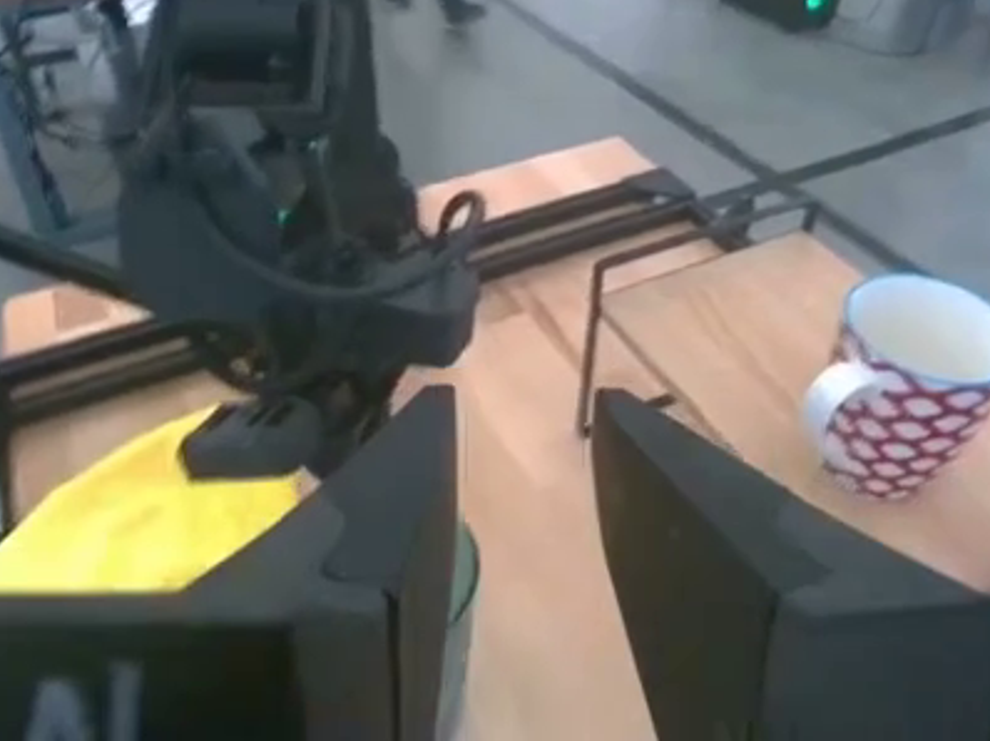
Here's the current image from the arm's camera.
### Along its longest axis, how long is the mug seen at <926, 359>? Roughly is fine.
Based on the photo, the length of the mug seen at <926, 359> is estimated at 0.13 m.

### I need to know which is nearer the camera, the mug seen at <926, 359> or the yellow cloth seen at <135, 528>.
Weighing the mug seen at <926, 359> against the yellow cloth seen at <135, 528> for camera distance, the nearer is the mug.

